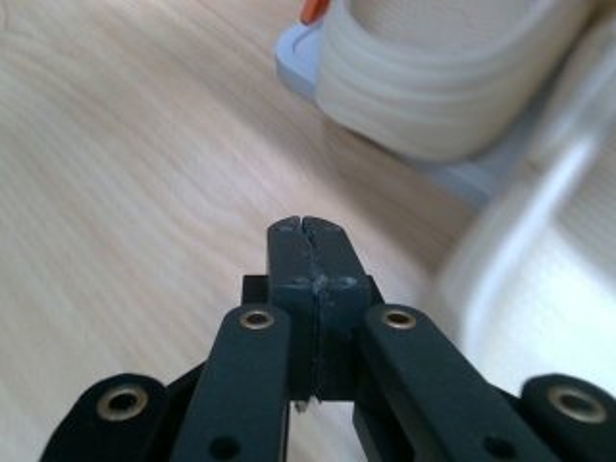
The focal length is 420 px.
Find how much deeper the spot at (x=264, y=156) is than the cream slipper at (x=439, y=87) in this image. About 0.057 m
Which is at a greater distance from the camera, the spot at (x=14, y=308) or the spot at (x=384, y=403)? The spot at (x=14, y=308)
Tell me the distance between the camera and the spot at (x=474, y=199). About 0.184 m
